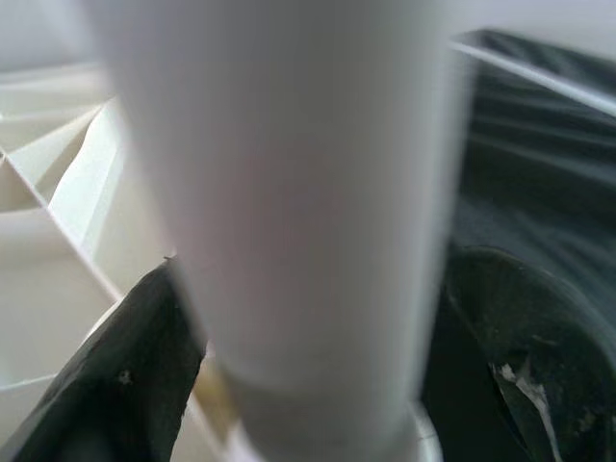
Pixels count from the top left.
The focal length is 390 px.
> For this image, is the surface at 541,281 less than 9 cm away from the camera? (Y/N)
Y
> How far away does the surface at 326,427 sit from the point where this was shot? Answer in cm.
6.0 cm
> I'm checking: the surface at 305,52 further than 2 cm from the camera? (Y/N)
Y
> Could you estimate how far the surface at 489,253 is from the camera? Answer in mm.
73 mm
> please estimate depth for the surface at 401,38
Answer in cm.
6.6 cm
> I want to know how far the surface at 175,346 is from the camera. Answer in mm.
71 mm
